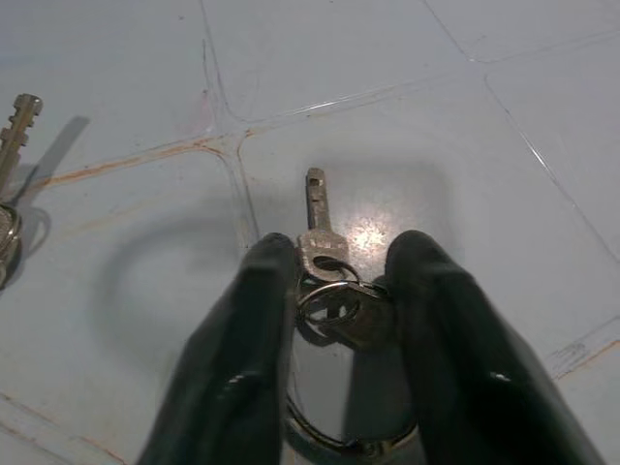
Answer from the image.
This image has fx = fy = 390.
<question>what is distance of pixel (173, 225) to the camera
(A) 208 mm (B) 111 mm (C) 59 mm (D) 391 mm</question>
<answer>B</answer>
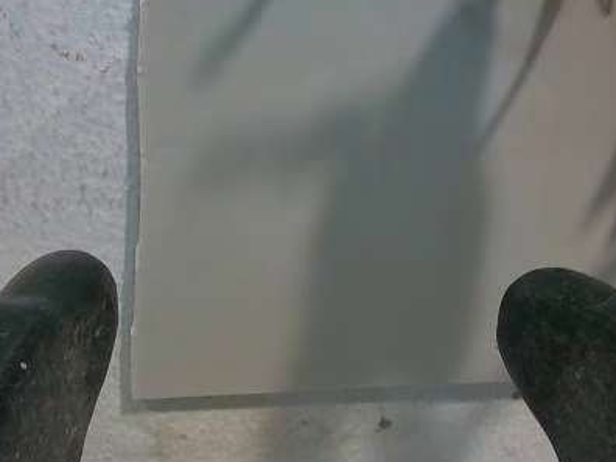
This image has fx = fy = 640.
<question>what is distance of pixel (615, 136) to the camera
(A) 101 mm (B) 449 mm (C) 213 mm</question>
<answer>C</answer>
